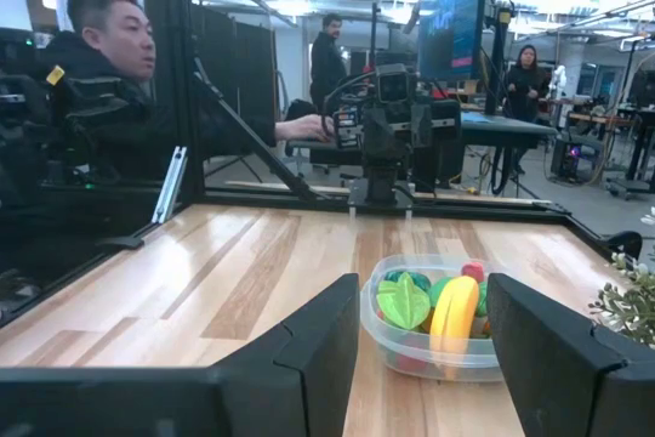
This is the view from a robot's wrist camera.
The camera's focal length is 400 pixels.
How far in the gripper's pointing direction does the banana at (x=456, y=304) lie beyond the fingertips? Around 19.9 centimeters to go.
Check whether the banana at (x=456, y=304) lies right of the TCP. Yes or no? Yes.
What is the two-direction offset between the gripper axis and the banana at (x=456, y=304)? It's 4.9 centimeters right and 13.2 centimeters down.
